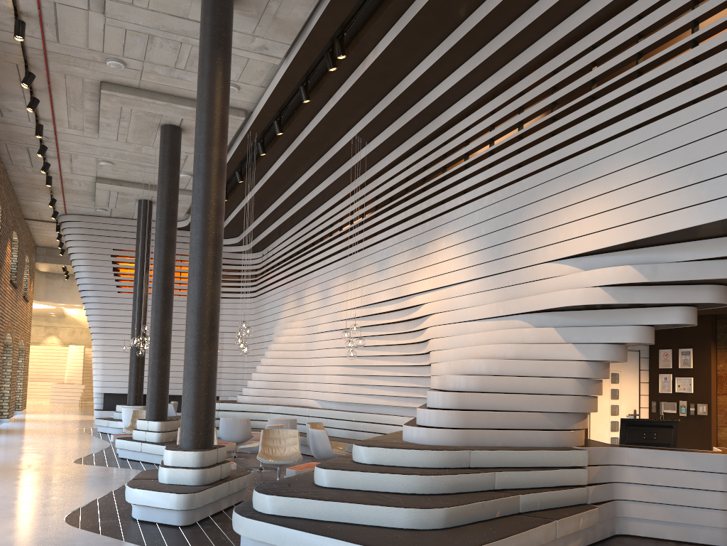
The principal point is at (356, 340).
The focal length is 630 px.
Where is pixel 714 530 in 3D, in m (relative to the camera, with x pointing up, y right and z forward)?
(-1.86, 3.54, 6.18)

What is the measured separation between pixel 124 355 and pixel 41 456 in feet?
26.6

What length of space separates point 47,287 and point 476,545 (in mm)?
29654

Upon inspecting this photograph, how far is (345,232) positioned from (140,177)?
219 inches

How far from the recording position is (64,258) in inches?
937

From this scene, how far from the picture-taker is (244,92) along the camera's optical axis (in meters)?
10.2

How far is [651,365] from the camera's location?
9011 millimetres

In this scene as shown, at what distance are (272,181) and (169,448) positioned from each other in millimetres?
8159

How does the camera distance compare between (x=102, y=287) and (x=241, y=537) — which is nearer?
(x=241, y=537)

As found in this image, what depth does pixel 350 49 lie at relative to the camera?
8.49 meters

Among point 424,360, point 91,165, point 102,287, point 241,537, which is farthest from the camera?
point 102,287

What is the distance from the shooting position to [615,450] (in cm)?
653

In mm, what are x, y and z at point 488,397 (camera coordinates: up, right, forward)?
(-581, 1347, 6396)

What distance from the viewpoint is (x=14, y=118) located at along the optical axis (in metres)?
11.6

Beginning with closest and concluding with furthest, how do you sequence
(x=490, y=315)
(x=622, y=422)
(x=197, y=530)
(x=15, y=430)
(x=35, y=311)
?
(x=197, y=530), (x=622, y=422), (x=490, y=315), (x=15, y=430), (x=35, y=311)

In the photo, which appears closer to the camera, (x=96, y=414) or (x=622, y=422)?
(x=622, y=422)

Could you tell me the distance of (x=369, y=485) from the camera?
18.0 feet

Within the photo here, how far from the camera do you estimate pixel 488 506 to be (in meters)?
5.30

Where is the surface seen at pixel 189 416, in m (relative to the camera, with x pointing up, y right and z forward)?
(-0.84, -1.84, 6.91)

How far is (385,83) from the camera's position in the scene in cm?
896

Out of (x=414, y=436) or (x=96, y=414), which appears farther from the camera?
(x=96, y=414)

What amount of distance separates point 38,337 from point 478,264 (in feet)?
114

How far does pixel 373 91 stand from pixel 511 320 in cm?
422
